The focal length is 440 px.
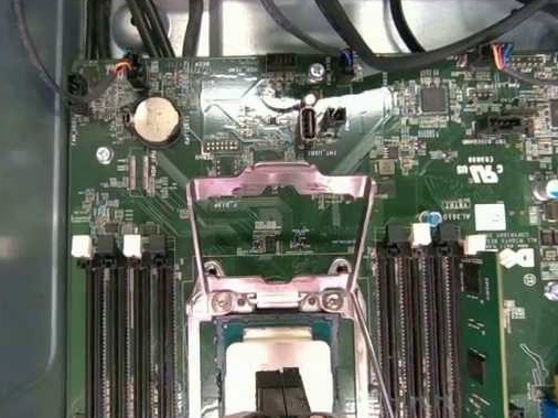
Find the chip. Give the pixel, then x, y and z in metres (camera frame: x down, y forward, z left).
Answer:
(258, 358), at (0.061, 0.178, 0.008)

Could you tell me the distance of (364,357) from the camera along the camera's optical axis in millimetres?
186

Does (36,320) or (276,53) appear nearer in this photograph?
(36,320)

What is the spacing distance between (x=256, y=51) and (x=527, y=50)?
13.0 cm

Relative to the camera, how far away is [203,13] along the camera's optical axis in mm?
212

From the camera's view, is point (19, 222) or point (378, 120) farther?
point (378, 120)

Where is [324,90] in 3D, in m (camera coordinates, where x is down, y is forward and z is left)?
(-0.053, 0.196, -0.020)

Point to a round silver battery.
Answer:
(156, 118)

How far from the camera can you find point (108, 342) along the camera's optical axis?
18.2cm

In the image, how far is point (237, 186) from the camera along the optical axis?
0.140 m

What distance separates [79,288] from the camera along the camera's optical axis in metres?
0.182

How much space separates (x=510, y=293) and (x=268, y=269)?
105 mm

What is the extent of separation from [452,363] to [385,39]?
150 mm

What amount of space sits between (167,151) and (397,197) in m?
0.103

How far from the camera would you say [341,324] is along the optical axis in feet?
0.608

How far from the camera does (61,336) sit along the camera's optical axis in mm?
179

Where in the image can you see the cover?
[278,173]

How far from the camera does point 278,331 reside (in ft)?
0.592

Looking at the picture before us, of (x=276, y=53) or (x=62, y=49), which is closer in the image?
(x=62, y=49)

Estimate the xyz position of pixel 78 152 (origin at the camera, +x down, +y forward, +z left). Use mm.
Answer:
(-25, 189, 89)
